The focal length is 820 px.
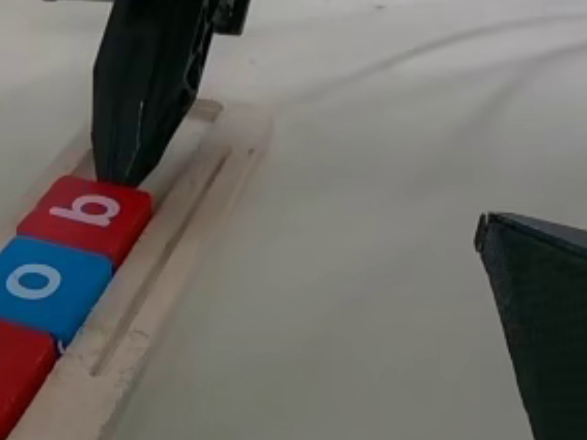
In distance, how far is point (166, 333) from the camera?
0.22 m

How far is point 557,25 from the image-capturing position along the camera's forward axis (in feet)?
1.28

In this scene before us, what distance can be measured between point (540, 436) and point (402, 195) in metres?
0.19

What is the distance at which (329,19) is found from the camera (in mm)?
387

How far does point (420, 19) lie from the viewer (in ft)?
1.28

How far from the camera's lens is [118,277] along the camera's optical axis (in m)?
0.22

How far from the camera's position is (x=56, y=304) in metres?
0.20

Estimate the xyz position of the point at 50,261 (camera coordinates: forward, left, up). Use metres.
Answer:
(0.214, 0.065, -0.011)

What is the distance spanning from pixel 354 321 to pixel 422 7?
0.721 ft

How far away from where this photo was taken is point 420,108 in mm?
328

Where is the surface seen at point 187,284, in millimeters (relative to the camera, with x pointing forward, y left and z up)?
(233, 30, -18)

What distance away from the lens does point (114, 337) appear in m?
0.21

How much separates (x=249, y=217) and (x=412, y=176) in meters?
0.06

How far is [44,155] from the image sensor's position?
0.932ft

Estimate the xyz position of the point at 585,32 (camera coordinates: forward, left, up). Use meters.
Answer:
(0.389, -0.129, 0.085)

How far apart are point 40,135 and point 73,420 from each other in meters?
0.14

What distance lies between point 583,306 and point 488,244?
0.85 inches

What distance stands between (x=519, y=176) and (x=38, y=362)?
179 millimetres
